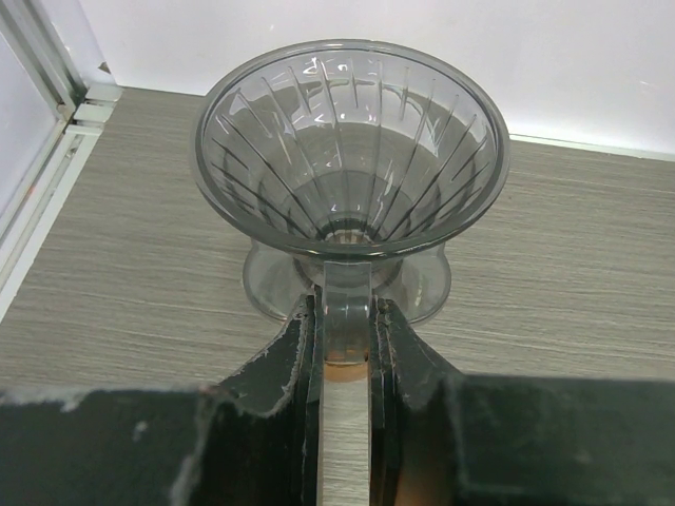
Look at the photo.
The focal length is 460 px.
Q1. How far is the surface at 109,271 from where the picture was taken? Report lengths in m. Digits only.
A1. 0.356

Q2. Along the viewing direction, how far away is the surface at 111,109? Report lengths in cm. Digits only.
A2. 45.0

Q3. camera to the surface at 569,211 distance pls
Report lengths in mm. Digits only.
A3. 401

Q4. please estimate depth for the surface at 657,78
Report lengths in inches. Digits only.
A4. 15.3

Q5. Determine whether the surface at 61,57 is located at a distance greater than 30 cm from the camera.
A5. Yep

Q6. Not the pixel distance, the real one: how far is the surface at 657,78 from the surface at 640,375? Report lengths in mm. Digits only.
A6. 262

